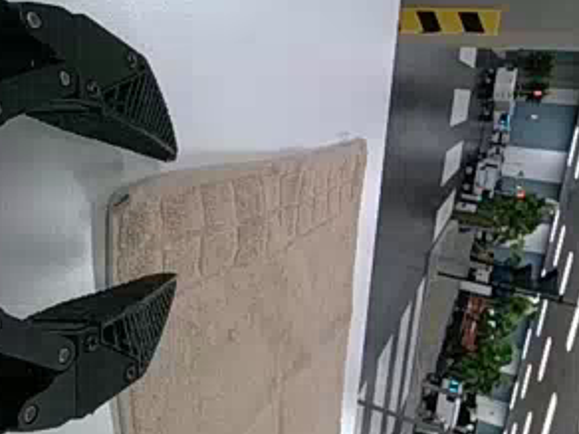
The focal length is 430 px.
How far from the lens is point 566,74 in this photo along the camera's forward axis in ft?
40.347

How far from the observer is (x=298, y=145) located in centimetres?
36.6

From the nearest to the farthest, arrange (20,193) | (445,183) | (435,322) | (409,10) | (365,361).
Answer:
(20,193) → (409,10) → (365,361) → (445,183) → (435,322)

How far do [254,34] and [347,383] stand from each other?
0.499m

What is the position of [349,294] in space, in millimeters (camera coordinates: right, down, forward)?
(77, 96, 532)

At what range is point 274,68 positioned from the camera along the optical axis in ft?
1.043

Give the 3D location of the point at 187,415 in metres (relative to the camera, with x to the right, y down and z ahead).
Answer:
(-0.068, 0.133, 0.294)

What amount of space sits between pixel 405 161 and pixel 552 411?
703.3 centimetres

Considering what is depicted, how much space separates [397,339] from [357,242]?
5.326m

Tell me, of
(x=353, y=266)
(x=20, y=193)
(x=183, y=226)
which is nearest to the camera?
(x=20, y=193)

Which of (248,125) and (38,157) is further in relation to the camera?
(248,125)

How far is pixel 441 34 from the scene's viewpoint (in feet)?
6.488

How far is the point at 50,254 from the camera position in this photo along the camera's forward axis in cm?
21.2

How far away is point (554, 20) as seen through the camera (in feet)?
5.399

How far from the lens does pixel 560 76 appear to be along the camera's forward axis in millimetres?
12385

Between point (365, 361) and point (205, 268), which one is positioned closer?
point (205, 268)

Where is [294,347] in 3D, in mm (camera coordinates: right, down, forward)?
(6, 128, 419)

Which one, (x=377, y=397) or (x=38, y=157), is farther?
(x=377, y=397)

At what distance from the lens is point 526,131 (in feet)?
43.647

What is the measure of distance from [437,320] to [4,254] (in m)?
9.354

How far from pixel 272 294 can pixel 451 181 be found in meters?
7.583

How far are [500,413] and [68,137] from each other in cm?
1631.3

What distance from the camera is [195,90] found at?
0.834 feet
